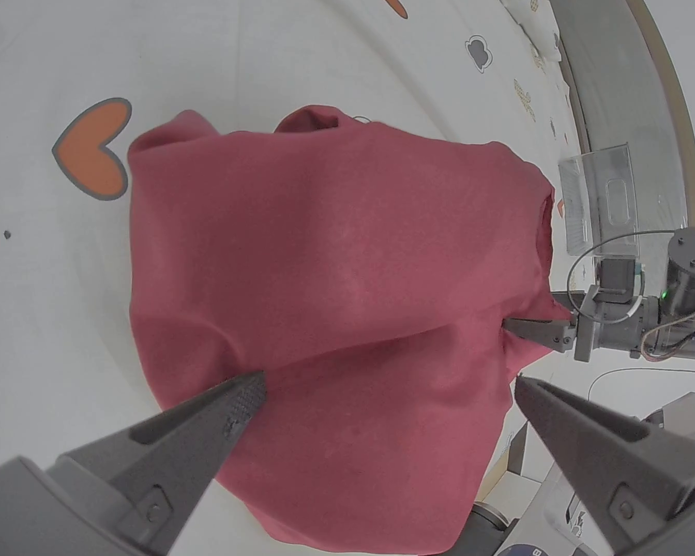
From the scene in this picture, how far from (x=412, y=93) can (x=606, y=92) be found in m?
0.966

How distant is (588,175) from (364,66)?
0.531 m

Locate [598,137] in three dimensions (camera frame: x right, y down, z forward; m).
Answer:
(0.817, -0.449, 0.572)

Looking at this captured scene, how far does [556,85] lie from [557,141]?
26.2 cm

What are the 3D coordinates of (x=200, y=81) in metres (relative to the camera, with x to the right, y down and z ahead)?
(-0.072, -0.088, 0.098)

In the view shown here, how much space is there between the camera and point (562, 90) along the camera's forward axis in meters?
0.527

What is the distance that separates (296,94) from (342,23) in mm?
75

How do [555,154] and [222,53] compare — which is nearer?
[222,53]

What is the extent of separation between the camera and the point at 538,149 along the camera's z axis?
1.121ft

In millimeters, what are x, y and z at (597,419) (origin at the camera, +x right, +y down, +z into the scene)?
(61, 38, 46)

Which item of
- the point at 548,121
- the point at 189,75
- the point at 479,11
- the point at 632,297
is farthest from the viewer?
the point at 548,121

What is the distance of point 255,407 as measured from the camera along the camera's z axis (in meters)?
0.097

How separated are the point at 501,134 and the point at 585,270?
602 millimetres

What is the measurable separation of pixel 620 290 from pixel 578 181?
0.382 meters

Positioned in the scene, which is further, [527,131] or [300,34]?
[527,131]

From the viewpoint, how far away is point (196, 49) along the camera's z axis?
0.308 ft

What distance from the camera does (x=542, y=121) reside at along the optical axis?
14.57 inches

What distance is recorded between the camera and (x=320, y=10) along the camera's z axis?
125mm

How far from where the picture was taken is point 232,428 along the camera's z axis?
0.078 m

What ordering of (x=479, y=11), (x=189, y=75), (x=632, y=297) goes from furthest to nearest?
(x=479, y=11) → (x=632, y=297) → (x=189, y=75)

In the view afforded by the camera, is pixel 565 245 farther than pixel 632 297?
Yes

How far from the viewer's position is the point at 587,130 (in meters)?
0.595

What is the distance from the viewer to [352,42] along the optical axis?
0.460ft
